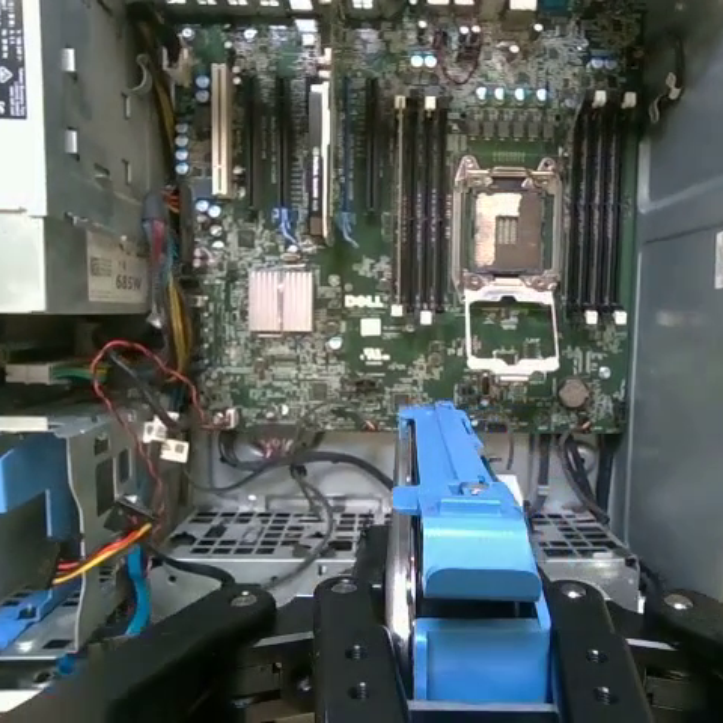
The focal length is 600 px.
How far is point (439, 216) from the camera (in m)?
0.420
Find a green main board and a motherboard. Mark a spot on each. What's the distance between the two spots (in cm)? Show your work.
Green main board: at (277, 377), depth ~ 43.2 cm
Motherboard: at (408, 181), depth ~ 41.8 cm
Gap across the image ~ 16.7 cm
Depth gap = 43.2 - 41.8 = 1.4 cm
Total distance = sqrt(gap across the image**2 + depth gap**2) = sqrt(16.7**2 + 1.4**2) = 16.8 cm
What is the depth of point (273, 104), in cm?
41.4
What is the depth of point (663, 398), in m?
0.387
